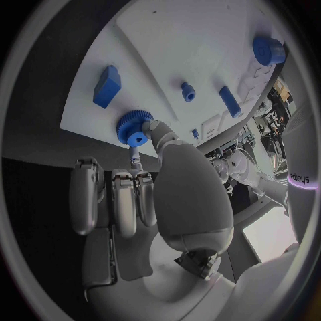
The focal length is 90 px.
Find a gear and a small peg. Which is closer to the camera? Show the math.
Gear: pixel (136, 129), depth ≈ 11.7 cm
Small peg: pixel (188, 91), depth ≈ 7.6 cm
Comparison: 7.6 < 11.7
Closer: small peg
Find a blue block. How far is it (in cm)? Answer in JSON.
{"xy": [107, 86], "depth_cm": 4.7}
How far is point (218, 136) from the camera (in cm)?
36.1
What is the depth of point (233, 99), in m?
0.086
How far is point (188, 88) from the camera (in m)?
0.076
